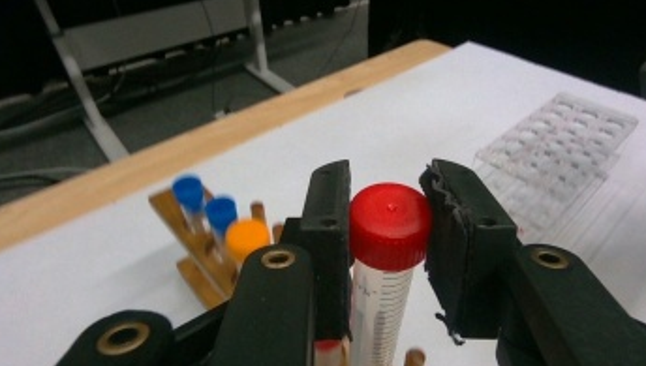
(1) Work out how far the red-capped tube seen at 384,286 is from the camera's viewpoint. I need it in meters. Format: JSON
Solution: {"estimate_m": 0.096}
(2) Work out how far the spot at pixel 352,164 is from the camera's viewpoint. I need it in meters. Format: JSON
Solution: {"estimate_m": 0.444}
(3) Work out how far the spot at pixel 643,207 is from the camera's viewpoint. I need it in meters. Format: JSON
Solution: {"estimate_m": 0.373}
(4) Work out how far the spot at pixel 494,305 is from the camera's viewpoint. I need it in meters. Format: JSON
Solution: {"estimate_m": 0.076}
